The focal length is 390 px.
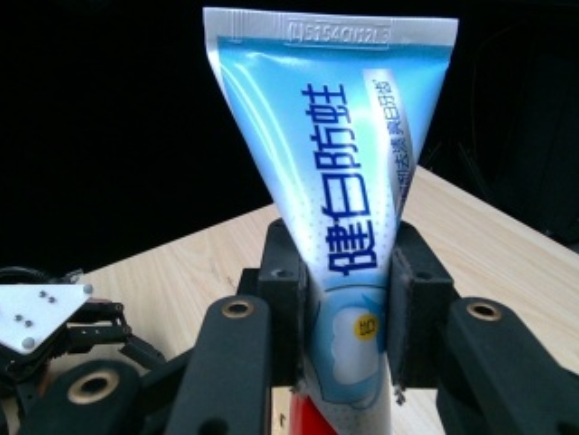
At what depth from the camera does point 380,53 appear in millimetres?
92

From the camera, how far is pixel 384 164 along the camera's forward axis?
87mm

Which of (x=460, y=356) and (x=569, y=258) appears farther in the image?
(x=569, y=258)

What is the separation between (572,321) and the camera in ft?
1.125

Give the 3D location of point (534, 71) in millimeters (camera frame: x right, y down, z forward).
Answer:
(717, -426, 1122)

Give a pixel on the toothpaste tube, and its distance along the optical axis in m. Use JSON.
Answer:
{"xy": [342, 171], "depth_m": 0.086}

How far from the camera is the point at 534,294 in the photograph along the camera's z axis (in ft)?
1.223

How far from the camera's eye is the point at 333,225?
0.276 ft

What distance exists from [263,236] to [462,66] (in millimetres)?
1099

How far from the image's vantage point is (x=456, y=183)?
4.766 feet

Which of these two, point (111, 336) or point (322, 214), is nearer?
point (322, 214)

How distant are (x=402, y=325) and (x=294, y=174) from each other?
38 millimetres

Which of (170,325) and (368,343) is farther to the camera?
(170,325)

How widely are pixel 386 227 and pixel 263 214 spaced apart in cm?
46.4

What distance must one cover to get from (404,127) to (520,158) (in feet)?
4.594

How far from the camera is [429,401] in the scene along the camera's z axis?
30.6 centimetres

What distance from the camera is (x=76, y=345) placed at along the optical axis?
32.5 cm

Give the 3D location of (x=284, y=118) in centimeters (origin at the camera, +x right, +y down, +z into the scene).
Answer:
(-0.1, -2.2, 8.7)
